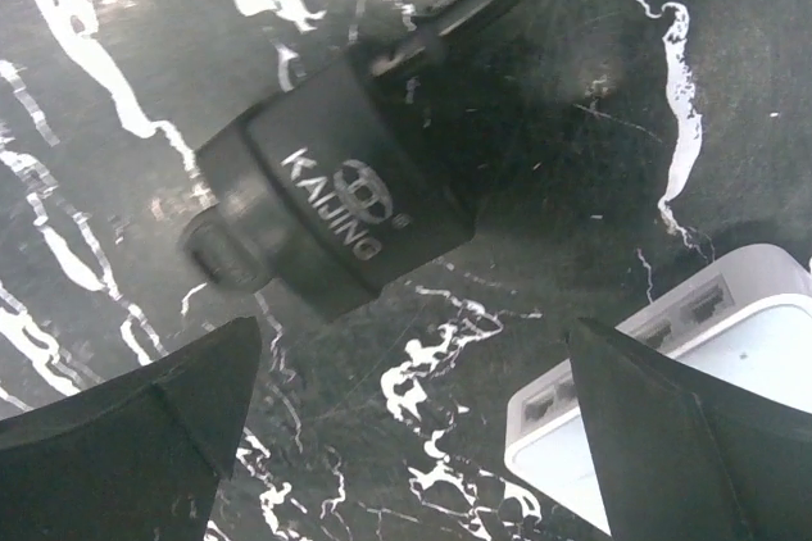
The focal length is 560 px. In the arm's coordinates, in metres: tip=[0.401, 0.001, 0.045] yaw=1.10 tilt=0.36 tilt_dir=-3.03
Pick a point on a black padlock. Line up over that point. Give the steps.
Black padlock: pixel (340, 201)
Going straight down, the gripper lands at: (431, 275)
Gap right in the image ~ -0.016 m
Gap up in the image ~ 0.038 m
Image right, in the arm's axes = (cos(yaw), sin(yaw)) = (cos(1.10), sin(1.10)) = (0.454, 0.891)
Image up, in the arm's axes = (-sin(yaw), cos(yaw)) = (-0.891, 0.454)
Move = gap right * image right + gap up * image up = -0.016 * (0.454, 0.891) + 0.038 * (-0.891, 0.454) = (-0.041, 0.003) m
New position = tip + move = (0.401, 0.001) + (-0.041, 0.003) = (0.360, 0.004) m
Length of the move = sqrt((-0.041)**2 + 0.003**2) = 0.041 m
Lined up before the move (within 0.02 m)? 0.041 >= 0.02, so no
